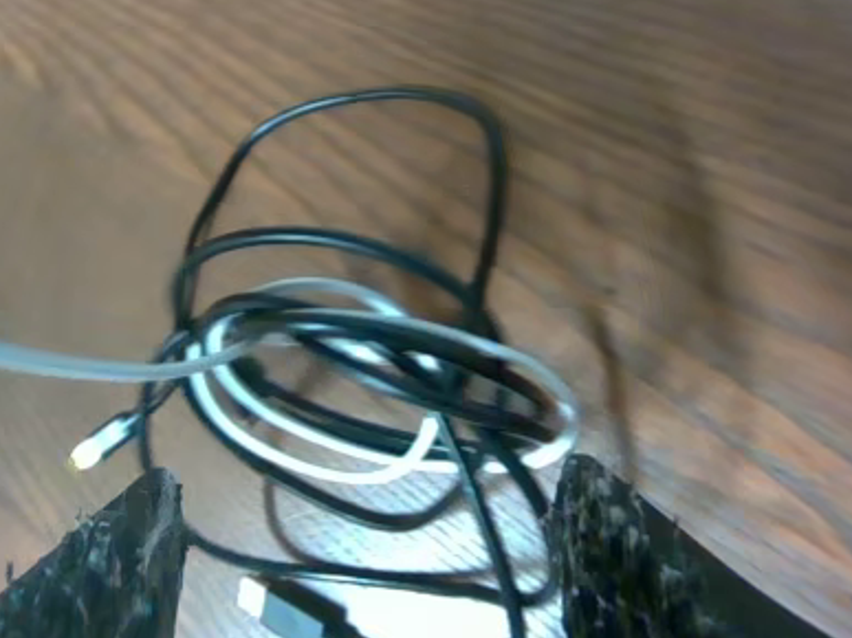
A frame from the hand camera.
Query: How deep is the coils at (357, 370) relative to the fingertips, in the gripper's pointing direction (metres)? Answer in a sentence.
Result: Ignoring sideways offset, the coils at (357, 370) is ahead of the fingertips along the tool axis by 0.112 m.
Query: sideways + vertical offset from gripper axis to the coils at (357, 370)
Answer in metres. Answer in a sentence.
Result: It's 0.002 m right and 0.043 m down in the gripper's frame.
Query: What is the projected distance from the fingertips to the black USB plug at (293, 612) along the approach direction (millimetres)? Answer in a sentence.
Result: Ignoring sideways offset, the black USB plug at (293, 612) is ahead of the fingertips along the tool axis by 109 mm.
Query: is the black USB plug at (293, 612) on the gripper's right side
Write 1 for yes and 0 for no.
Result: 0
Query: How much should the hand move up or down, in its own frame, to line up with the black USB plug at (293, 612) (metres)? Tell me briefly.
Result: You'd move 0.143 m down.
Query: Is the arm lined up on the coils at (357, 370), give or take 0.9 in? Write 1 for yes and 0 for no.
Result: 0
